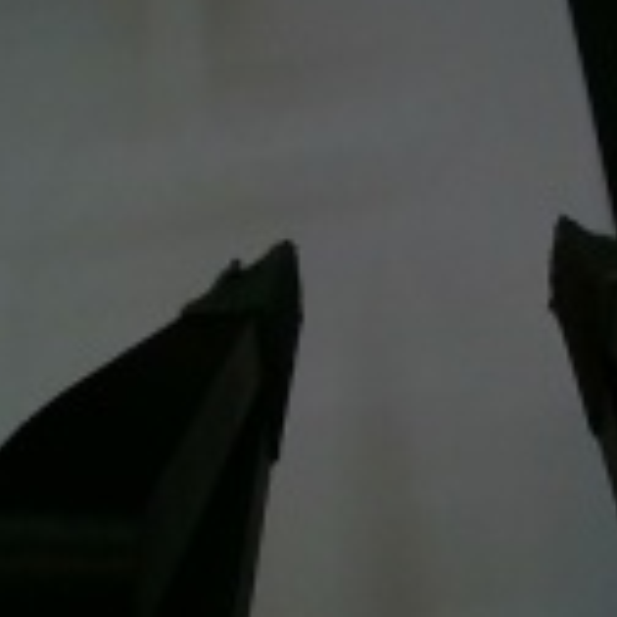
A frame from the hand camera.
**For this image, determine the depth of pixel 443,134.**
Roughly 286 millimetres.

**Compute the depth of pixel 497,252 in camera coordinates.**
Roughly 269 millimetres.

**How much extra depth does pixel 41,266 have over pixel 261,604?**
Roughly 50 millimetres.

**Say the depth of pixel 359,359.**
Roughly 269 millimetres.

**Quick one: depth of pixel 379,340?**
Roughly 269 millimetres.

